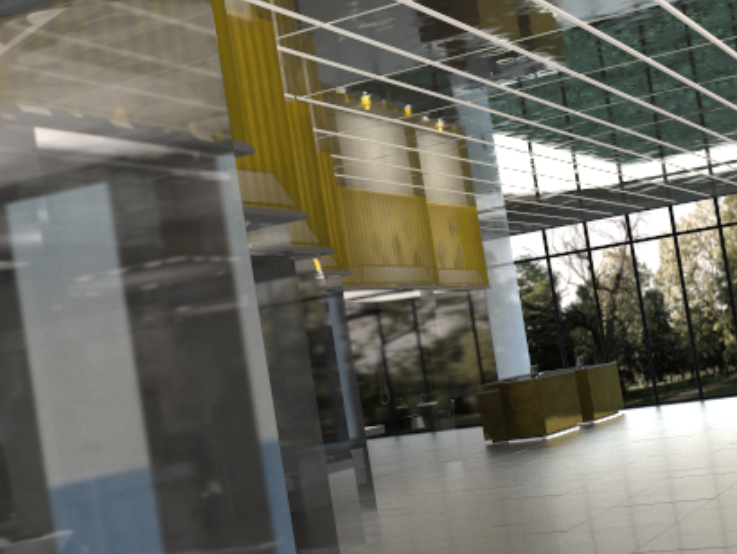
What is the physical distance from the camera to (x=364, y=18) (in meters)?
17.1

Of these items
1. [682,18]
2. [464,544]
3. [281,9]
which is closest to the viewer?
[281,9]

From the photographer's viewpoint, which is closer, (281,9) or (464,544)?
(281,9)

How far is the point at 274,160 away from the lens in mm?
15758

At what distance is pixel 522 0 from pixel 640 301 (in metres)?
34.1

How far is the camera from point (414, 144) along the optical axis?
27.5 meters

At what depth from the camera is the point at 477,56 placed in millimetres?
20554

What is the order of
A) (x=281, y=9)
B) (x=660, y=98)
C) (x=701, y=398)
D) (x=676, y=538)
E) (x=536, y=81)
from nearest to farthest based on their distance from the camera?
(x=281, y=9) → (x=676, y=538) → (x=536, y=81) → (x=660, y=98) → (x=701, y=398)

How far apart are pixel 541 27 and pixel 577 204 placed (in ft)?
84.6

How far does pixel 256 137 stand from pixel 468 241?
80.8ft

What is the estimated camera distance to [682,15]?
2085 centimetres

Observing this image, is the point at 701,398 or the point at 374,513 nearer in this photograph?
the point at 374,513

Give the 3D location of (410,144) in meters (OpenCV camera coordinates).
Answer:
(0.60, -2.19, 27.39)

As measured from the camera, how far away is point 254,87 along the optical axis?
1561cm

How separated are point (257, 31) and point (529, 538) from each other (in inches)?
285

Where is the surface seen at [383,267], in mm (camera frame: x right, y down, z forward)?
(221, -188, 32937)

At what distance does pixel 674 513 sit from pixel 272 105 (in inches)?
311

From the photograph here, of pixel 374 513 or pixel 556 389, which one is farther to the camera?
pixel 556 389

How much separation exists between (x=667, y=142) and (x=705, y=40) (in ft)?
37.7

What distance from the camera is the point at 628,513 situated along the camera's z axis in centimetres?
2111

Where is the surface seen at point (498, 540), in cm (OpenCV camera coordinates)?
(148, 319, 1966)

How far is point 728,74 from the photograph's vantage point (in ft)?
86.0

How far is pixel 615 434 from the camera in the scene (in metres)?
38.8
